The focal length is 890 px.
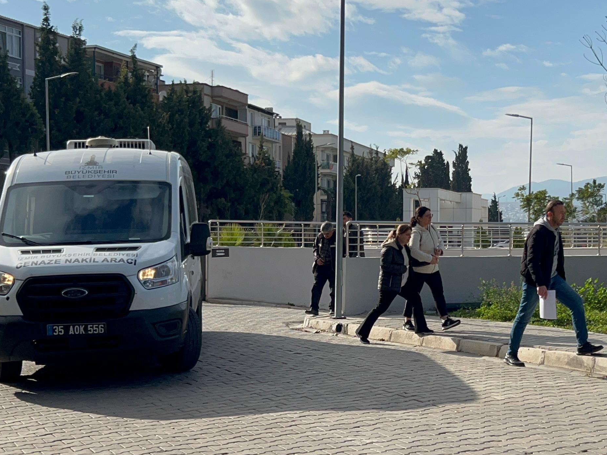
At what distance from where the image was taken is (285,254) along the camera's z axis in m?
20.6

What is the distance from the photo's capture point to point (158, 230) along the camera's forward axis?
10165 mm

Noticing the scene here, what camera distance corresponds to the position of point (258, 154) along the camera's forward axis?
69.0 metres

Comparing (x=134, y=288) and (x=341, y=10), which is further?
(x=341, y=10)

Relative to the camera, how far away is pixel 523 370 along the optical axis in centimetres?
1038

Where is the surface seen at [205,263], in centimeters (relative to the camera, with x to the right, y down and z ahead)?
(-229, 86, 2141)

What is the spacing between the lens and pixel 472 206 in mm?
67617

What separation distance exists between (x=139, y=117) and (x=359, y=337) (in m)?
44.6

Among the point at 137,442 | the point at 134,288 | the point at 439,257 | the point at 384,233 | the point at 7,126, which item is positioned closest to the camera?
the point at 137,442

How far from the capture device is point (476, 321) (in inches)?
576

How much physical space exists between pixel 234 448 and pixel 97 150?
569cm

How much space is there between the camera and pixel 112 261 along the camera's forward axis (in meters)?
9.27

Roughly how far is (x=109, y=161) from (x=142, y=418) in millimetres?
3881

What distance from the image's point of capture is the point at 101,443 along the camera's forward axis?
23.0ft

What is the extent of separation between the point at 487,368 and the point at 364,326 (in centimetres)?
291

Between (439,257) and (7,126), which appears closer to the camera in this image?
(439,257)

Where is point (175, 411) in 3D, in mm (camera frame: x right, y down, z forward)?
(-1153, 1672, 8206)

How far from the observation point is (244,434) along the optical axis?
7164 mm

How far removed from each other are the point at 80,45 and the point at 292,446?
51.3 meters

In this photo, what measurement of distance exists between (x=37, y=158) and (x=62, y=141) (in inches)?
1744

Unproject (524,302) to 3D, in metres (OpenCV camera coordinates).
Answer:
(2.55, 0.87, 10.14)

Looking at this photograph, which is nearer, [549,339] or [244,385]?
[244,385]

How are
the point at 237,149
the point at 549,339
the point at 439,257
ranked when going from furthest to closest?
the point at 237,149 → the point at 439,257 → the point at 549,339
